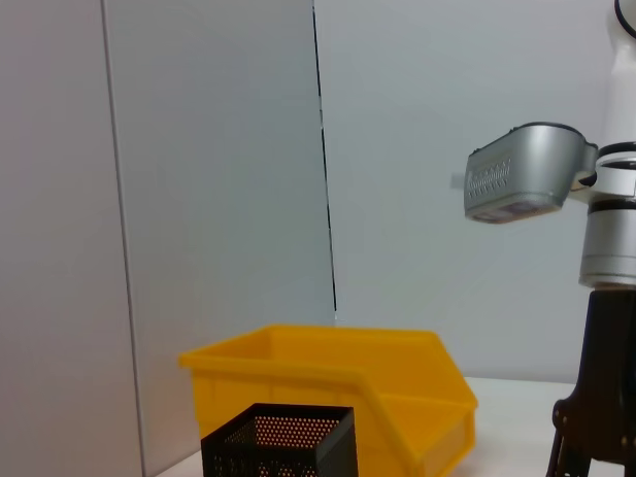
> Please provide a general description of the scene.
A yellow plastic bin stands on a white surface, with a black mesh container in front of it. Plain pale panels form the background. On the right are white, silver and black pieces of equipment, including a rounded silver device.
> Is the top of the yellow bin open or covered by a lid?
Open, without a lid.
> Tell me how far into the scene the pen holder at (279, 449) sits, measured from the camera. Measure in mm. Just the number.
339
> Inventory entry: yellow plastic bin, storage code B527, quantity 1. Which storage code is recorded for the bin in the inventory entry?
The recorded storage code is B527.
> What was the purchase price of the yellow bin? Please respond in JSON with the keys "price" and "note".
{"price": null, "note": "The purchase price cannot be determined from the photo."}
